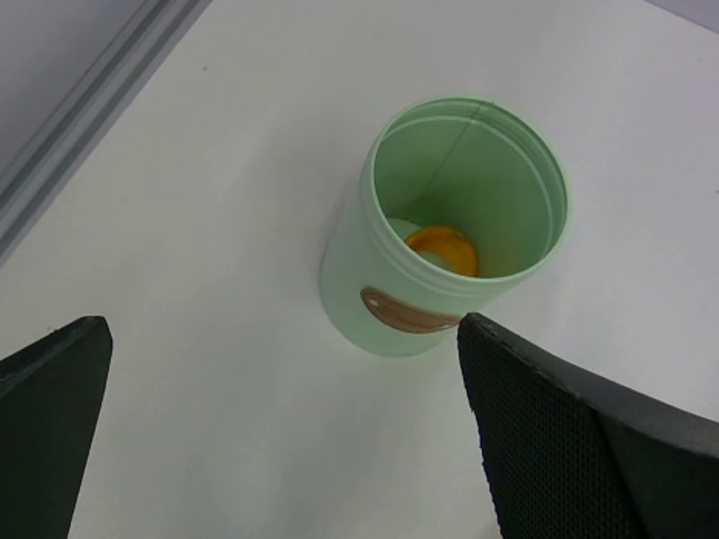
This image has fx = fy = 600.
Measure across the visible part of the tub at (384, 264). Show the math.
Actual size ≈ 17.2 cm
Edge pixels: (322, 299), (541, 139)
Size in the image = sqrt((541 - 322)^2 + (299 - 139)^2) = 271 px
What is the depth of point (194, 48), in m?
0.509
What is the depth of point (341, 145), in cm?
48.3
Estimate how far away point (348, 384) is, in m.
0.409
